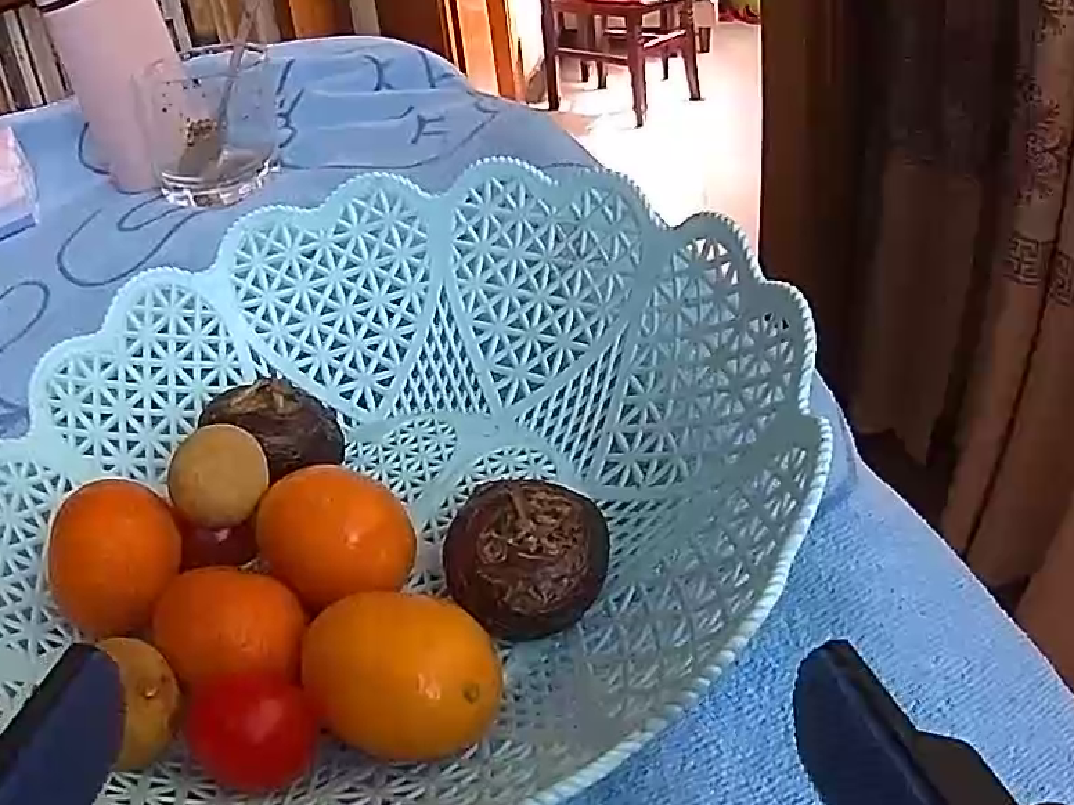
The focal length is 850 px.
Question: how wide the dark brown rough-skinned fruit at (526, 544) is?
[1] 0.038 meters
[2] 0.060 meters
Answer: 1

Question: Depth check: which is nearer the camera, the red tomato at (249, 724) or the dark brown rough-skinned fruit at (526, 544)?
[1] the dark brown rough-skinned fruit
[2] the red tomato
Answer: 2

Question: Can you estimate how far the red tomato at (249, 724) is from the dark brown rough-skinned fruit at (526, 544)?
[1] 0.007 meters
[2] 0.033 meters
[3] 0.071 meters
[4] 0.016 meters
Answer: 3

